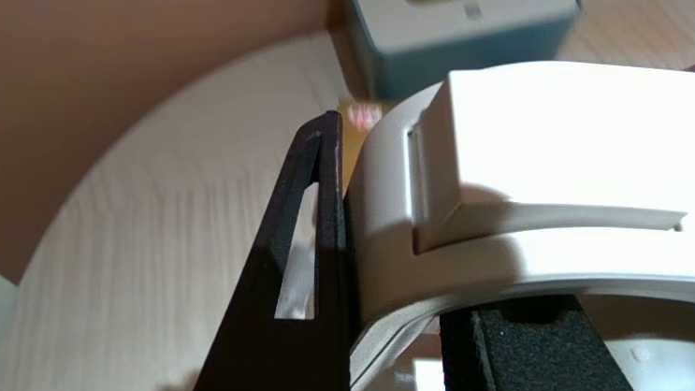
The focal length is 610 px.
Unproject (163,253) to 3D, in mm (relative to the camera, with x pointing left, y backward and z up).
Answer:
(149, -490, -47)

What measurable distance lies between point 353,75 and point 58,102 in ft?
0.900

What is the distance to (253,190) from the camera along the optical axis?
51.4 cm

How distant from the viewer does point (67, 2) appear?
1.524 feet

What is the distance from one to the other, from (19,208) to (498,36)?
1.824 ft

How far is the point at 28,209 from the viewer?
692 mm

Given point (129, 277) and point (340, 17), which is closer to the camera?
point (129, 277)

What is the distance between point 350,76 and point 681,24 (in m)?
0.318

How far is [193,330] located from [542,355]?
0.408 metres

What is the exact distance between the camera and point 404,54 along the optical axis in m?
0.451

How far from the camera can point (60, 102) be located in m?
0.554

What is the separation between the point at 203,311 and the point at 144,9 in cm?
25.1

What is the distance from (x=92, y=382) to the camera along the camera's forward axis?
17.23 inches

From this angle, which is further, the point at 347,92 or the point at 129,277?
the point at 347,92

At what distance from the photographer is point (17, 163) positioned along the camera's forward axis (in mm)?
608

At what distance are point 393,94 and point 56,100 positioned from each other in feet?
1.022

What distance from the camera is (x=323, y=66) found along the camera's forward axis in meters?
0.569

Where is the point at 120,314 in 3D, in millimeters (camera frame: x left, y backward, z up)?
(173, -463, -90)

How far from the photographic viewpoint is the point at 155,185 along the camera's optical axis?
1.710 ft

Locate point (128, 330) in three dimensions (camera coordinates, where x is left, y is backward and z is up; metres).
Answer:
(0.164, -0.457, -0.101)

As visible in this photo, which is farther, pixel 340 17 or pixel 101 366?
pixel 340 17
